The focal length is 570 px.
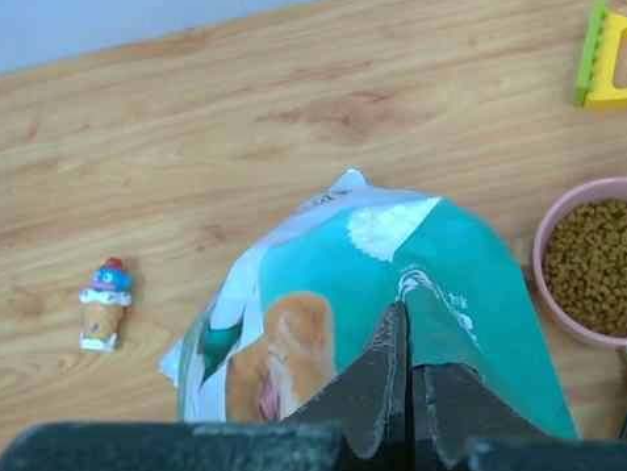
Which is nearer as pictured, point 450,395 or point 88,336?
point 450,395

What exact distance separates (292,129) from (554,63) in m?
0.25

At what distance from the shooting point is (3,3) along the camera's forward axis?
1.979 feet

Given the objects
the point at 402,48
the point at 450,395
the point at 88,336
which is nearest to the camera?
the point at 450,395

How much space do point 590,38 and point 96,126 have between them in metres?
0.49

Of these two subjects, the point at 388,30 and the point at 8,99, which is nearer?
the point at 388,30

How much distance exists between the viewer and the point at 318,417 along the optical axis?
8.0 centimetres

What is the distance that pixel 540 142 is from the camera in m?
0.48

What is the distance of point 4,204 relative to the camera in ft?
2.04

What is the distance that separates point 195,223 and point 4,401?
224 millimetres

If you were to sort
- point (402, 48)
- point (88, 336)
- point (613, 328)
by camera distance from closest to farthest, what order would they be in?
point (613, 328) < point (88, 336) < point (402, 48)

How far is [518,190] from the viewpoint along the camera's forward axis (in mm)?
470

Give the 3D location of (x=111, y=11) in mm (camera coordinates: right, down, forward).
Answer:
(-198, -224, 616)

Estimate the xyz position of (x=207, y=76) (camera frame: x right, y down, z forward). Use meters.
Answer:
(-0.105, -0.160, 0.608)

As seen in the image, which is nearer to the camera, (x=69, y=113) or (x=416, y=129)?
(x=416, y=129)

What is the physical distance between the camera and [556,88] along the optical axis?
19.36 inches

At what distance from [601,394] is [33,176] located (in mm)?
570

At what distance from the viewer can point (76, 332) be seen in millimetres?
546

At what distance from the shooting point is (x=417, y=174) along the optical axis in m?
0.50

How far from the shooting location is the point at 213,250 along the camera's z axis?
1.755 feet

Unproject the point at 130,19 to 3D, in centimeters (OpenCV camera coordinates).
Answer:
(-18.2, -22.0, 62.6)

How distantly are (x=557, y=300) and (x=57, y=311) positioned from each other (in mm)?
441

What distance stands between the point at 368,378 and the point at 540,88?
475 mm
